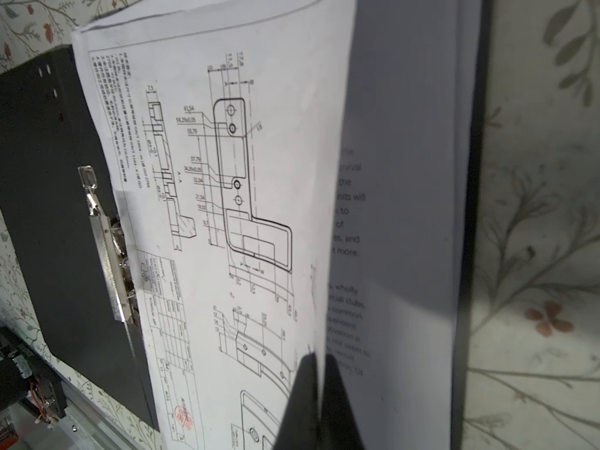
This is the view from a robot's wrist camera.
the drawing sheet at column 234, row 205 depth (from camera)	15.0 centimeters
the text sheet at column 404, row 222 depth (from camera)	10.7 centimeters
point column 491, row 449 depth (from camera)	11.5 centimeters
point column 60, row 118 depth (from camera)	22.1 centimeters
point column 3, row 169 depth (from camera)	31.9 centimeters
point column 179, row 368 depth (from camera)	22.9 centimeters
